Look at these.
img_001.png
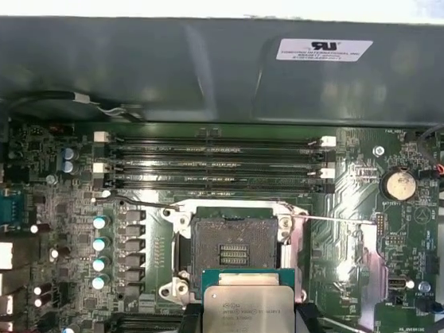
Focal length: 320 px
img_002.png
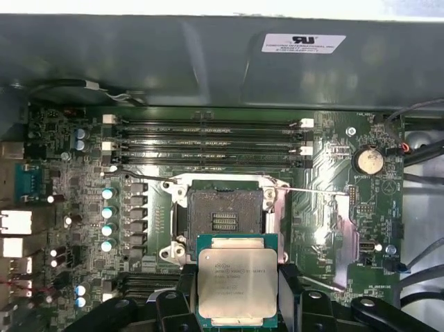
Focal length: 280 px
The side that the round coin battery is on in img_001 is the right.
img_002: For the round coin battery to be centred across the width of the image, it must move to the left.
